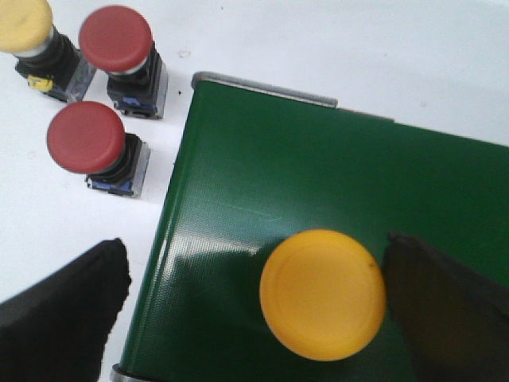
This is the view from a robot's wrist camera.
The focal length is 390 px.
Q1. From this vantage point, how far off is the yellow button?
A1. The depth is 11.8 centimeters.

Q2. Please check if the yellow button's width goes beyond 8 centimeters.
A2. no

